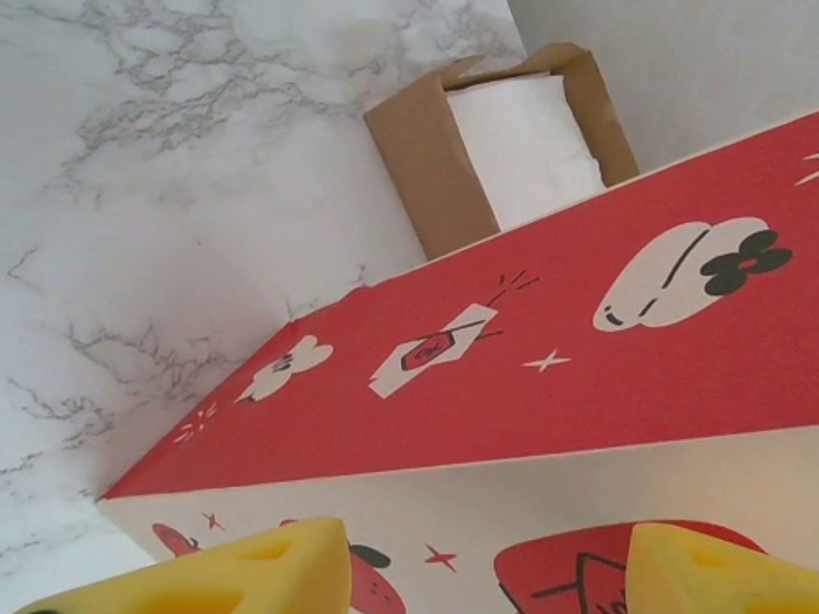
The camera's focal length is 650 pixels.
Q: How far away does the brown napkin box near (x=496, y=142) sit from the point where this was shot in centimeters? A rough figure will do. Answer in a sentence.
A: The camera sees the brown napkin box near (x=496, y=142) at a depth of 41 centimetres.
